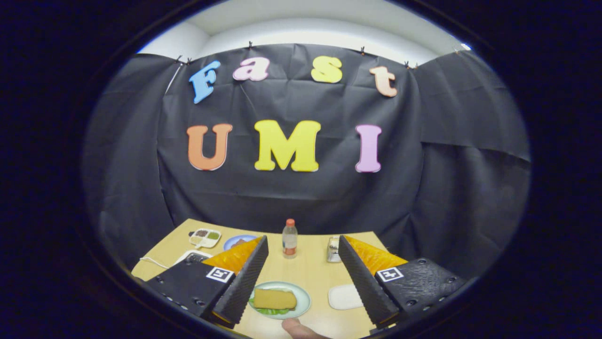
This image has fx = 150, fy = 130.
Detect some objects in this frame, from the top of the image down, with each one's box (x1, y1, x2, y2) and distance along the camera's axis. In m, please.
1. yellow letter: [311, 56, 342, 83], 0.718 m
2. purple letter: [233, 57, 269, 81], 0.683 m
3. orange letter: [369, 66, 397, 97], 0.711 m
4. yellow letter: [254, 120, 321, 172], 0.810 m
5. orange letter: [187, 124, 232, 170], 0.727 m
6. purple letter: [355, 125, 381, 172], 0.831 m
7. plastic bottle: [282, 219, 298, 258], 0.529 m
8. white divided tray: [189, 228, 222, 249], 0.567 m

